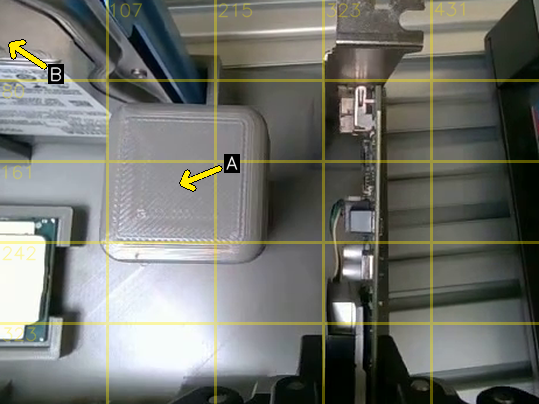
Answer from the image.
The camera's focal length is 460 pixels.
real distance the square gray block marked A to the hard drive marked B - 6.8 cm
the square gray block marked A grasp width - 2.7 cm
